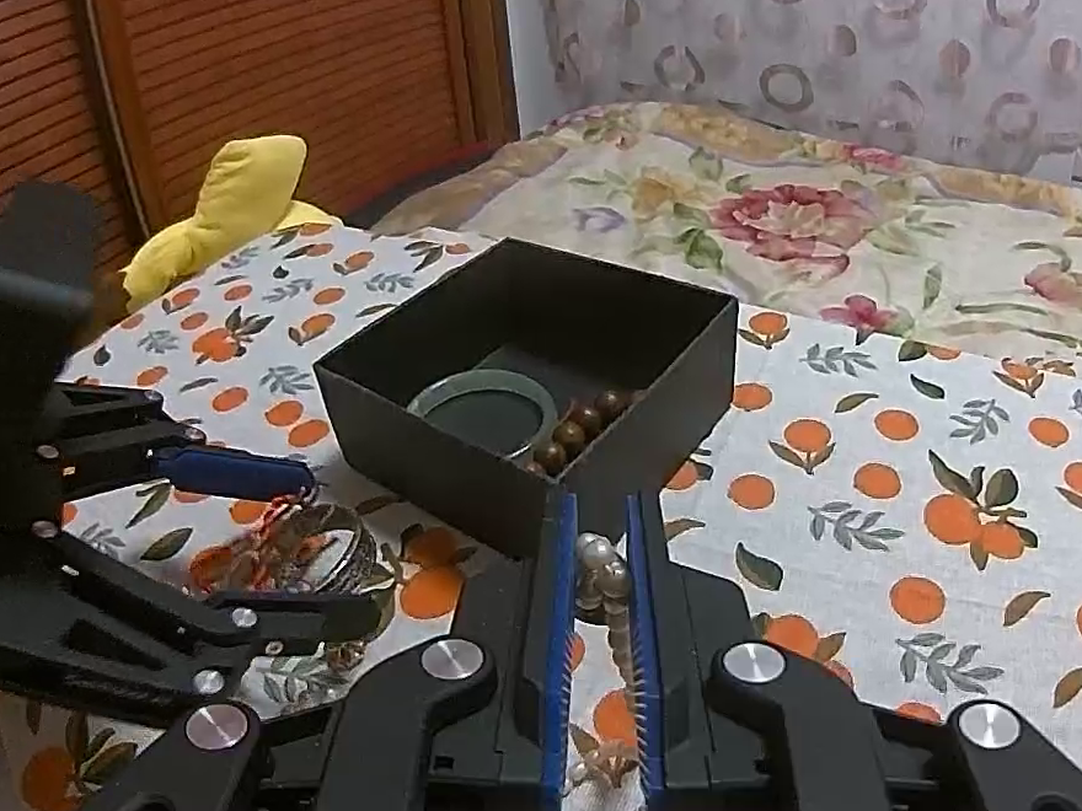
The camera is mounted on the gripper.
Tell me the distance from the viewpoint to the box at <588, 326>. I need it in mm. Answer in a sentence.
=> The box at <588, 326> sits 363 mm from the camera.
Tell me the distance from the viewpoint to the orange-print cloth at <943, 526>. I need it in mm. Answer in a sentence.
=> The orange-print cloth at <943, 526> sits 269 mm from the camera.
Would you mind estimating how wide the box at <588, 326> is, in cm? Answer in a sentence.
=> The box at <588, 326> is approximately 15.8 cm in width.
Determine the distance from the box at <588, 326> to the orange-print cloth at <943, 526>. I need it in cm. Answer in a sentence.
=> The direct distance between the box at <588, 326> and the orange-print cloth at <943, 526> works out to 18.7 cm.
